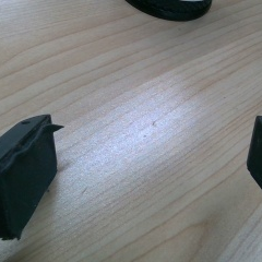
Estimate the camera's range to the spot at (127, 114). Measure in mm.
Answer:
129 mm
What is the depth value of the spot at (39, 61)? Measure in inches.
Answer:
5.3 in
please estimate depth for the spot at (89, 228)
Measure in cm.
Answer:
10.0 cm
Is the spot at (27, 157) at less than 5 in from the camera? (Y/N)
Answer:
Y
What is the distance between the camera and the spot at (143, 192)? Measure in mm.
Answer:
111 mm
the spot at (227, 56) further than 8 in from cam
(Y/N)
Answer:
N
